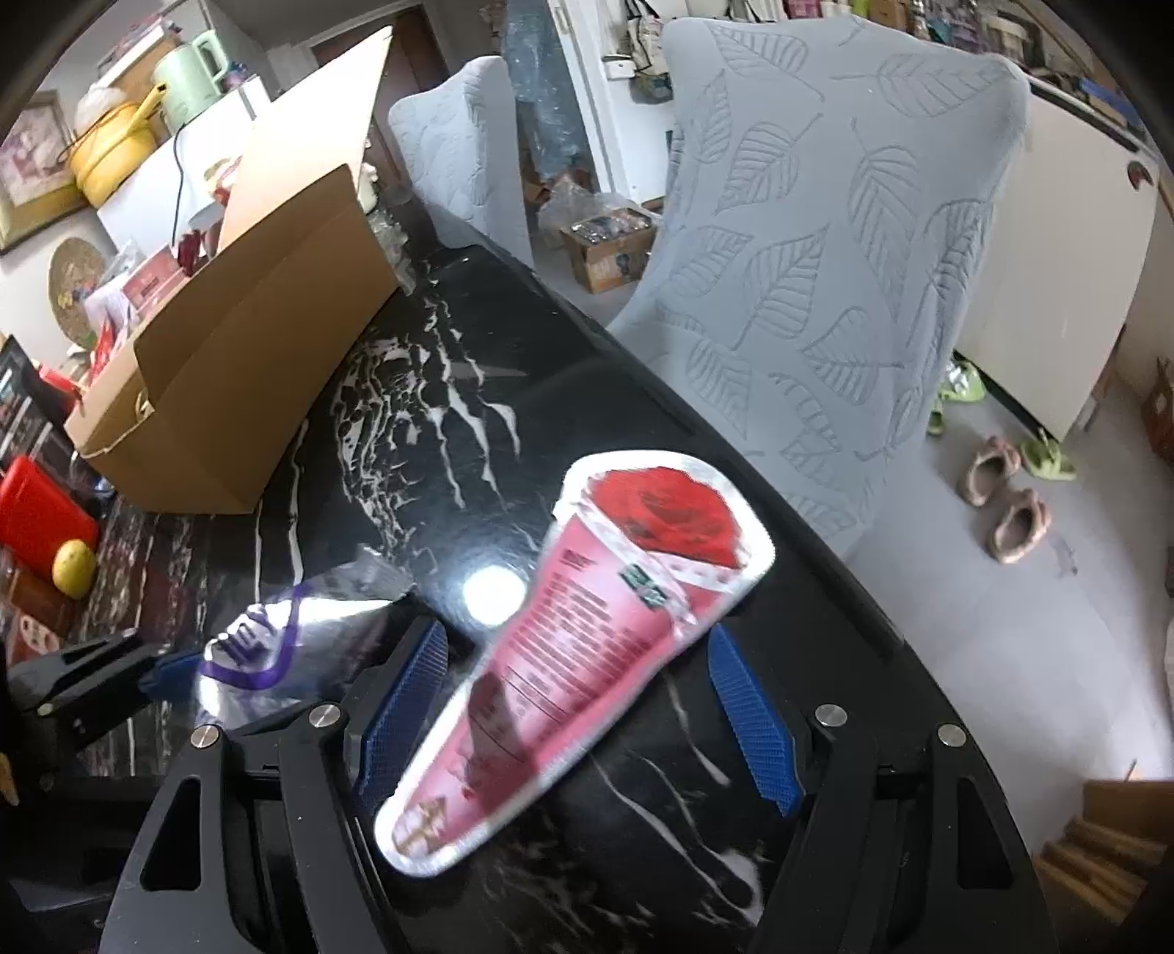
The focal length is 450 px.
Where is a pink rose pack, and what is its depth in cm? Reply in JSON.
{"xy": [654, 544], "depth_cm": 13.2}
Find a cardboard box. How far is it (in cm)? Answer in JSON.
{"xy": [238, 343], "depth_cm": 18.7}
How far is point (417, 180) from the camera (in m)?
0.69
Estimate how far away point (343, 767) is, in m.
0.06
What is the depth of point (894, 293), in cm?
29.5
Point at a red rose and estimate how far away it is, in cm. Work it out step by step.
Location: (662, 508)
Opposite edges: (589, 494), (736, 525)
Span in pixels = √((736 - 589)² + (525 - 494)²) = 150 px
True span ≈ 4.8 cm
Depth = focal length × true span / span in pixels = 450 × 4.8 / 150 = 14.4 cm
